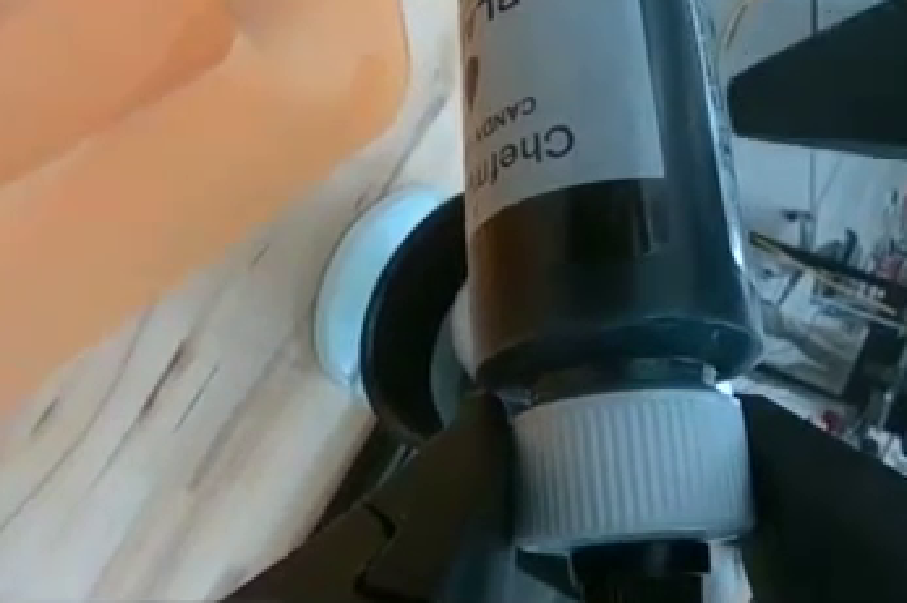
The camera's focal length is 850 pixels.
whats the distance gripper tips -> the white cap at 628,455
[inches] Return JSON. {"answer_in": 0.8}
